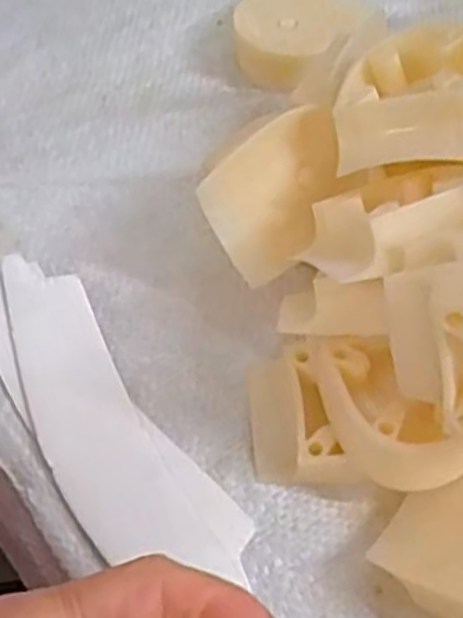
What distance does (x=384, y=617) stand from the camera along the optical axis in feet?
0.852

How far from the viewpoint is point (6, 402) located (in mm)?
291

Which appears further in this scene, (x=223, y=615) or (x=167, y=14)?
(x=167, y=14)

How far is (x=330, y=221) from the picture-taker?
0.274 m

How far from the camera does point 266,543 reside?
268 millimetres

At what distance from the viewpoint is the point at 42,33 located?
388 millimetres

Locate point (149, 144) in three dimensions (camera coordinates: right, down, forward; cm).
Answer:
(-3.5, -7.0, 34.7)

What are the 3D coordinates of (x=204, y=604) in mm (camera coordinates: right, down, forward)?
(-6, 70, 191)

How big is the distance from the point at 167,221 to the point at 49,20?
0.443 feet

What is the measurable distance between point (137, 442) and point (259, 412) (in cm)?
4.4

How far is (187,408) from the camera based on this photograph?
0.292 m

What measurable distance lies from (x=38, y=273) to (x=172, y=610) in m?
0.152

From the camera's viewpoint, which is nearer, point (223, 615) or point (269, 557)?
point (223, 615)

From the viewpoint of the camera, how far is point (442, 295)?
21.0cm

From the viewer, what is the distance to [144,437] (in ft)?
0.935

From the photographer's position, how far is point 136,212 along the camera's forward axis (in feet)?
1.097

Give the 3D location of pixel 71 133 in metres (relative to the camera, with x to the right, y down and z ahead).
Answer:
(-0.069, -0.076, 0.352)

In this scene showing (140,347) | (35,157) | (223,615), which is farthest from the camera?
(35,157)

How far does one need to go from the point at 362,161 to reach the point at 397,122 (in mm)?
16

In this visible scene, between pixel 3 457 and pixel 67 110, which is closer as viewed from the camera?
pixel 3 457

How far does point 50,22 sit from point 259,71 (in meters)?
0.107

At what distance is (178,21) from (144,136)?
0.075 meters

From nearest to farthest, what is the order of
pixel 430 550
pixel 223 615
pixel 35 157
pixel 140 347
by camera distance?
pixel 223 615 → pixel 430 550 → pixel 140 347 → pixel 35 157
